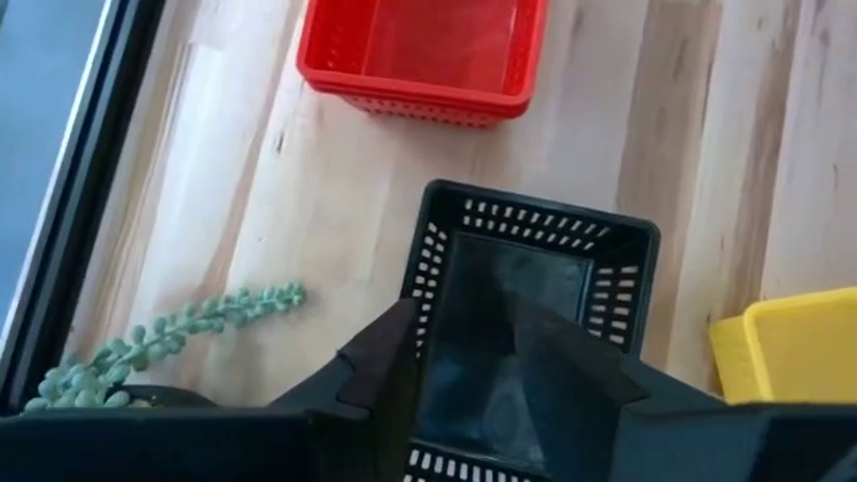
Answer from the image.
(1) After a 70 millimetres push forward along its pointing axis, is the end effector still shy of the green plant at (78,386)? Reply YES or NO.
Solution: YES
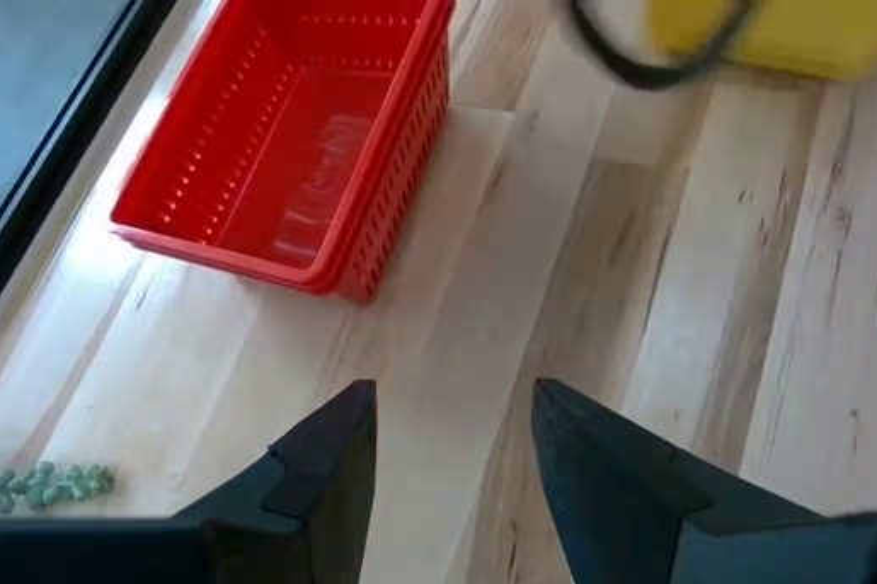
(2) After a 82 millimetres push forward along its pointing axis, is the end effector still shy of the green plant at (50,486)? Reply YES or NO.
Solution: YES
